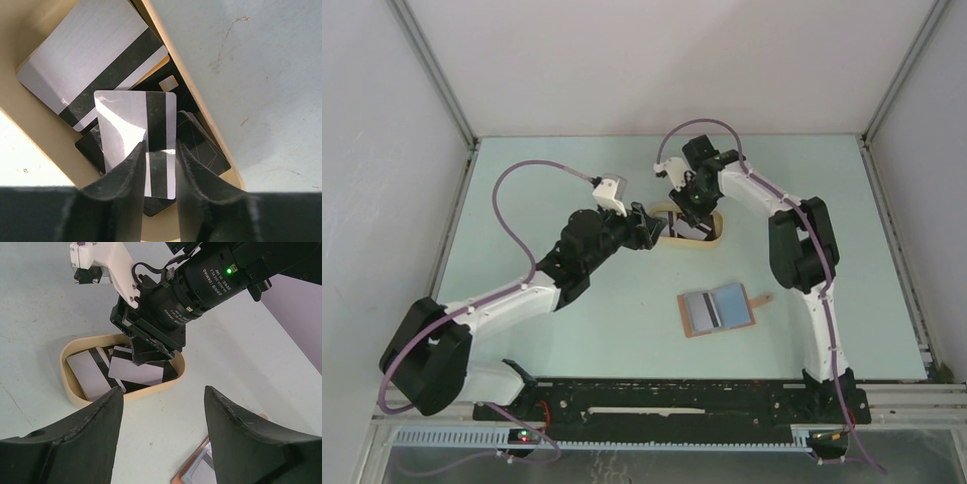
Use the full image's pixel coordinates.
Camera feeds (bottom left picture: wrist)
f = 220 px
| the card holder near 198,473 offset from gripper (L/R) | right 1.9 inches |
